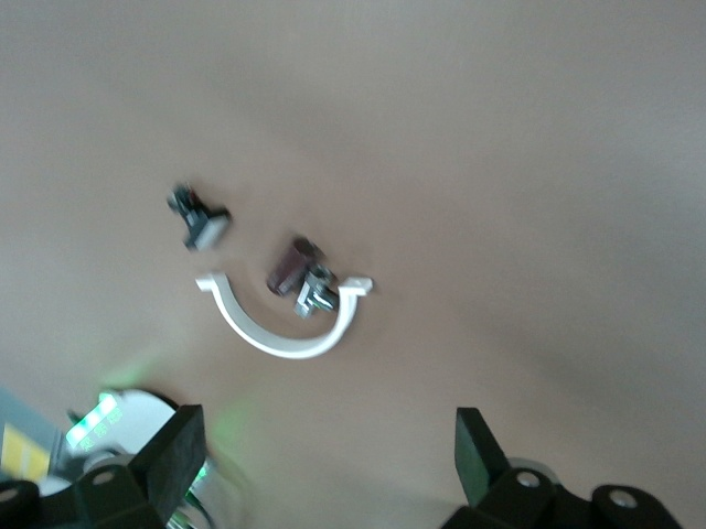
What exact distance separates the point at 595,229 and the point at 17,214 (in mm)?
669

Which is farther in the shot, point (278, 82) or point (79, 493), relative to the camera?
point (278, 82)

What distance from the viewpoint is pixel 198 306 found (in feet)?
1.70

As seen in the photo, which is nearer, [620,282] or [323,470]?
[620,282]

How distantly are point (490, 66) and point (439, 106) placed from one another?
47 millimetres

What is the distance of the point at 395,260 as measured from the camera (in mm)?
414

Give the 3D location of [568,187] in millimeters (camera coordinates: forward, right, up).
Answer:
(341, 170, 65)

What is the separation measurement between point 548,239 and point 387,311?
167 millimetres

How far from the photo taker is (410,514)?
55.4cm

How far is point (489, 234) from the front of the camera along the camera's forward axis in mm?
376

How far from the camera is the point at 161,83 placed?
0.41 meters

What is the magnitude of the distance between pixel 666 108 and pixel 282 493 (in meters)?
0.63

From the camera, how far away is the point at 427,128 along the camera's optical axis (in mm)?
356

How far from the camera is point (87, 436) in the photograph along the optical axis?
0.56 m

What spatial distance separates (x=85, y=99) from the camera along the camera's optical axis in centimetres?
44.9

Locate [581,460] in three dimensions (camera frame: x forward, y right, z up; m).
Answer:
(0.440, 0.234, -0.199)

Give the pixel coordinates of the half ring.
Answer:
[289, 348]

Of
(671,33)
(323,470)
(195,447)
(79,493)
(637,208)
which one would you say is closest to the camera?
(79,493)
